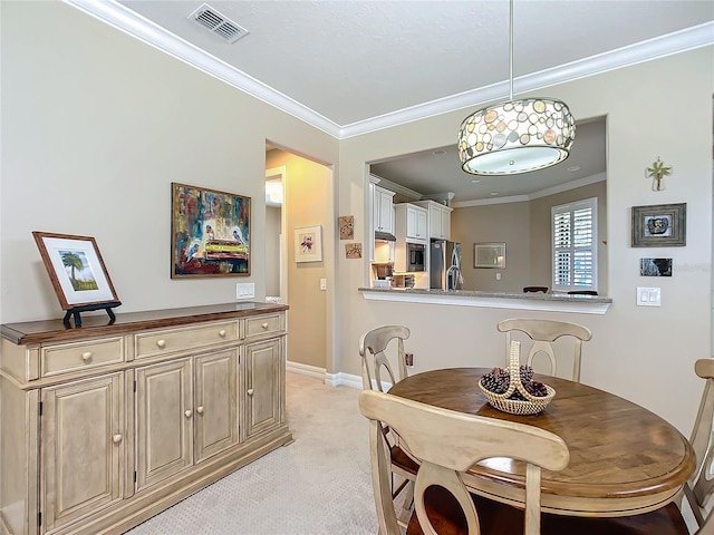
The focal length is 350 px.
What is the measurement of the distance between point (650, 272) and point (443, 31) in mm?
2161

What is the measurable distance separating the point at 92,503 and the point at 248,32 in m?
2.78

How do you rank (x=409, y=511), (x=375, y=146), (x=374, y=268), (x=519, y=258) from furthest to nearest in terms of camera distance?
1. (x=519, y=258)
2. (x=374, y=268)
3. (x=375, y=146)
4. (x=409, y=511)

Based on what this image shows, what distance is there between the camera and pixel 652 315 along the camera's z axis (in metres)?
2.41

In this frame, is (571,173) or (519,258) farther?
(519,258)

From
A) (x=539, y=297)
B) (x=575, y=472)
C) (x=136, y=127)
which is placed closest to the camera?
(x=575, y=472)

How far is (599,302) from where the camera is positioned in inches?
99.6

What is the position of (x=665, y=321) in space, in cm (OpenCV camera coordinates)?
(210, 37, 236)

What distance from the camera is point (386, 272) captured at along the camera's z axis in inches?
200

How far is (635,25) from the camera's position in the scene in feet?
7.25

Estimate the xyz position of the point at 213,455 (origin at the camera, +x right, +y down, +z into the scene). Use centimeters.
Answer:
(-89, 116, 214)

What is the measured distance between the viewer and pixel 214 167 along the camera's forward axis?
266 centimetres

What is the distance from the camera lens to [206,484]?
81.6 inches

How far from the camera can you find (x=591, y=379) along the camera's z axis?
2.61 m

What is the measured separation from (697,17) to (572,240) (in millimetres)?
4160

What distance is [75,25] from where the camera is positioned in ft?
6.40

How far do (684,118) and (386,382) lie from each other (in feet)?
10.5

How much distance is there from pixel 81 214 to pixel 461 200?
6795 millimetres

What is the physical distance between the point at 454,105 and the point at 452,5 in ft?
3.94

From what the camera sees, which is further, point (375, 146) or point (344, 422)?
point (375, 146)

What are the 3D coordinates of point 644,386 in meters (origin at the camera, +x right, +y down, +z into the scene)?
(2.02, 0.84, 2.44)

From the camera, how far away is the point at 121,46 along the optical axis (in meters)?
2.14

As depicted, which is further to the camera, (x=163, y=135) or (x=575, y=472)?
(x=163, y=135)
